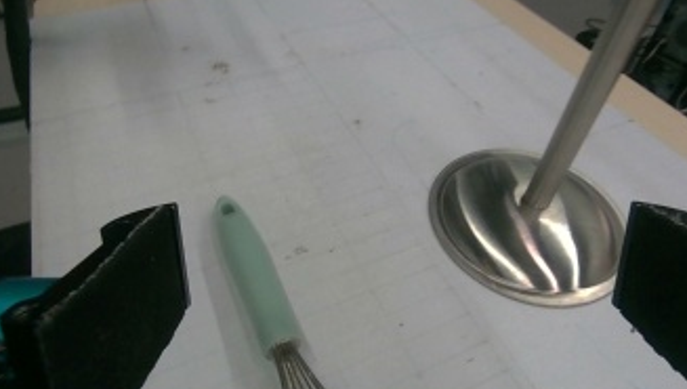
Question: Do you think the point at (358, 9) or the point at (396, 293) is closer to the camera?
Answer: point at (396, 293)

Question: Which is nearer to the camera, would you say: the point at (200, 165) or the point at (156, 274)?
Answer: point at (156, 274)

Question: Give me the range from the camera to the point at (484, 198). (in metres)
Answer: 0.342

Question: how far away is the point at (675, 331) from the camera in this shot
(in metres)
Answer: 0.077

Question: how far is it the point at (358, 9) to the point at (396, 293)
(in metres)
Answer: 0.392

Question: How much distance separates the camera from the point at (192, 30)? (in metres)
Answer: 0.507

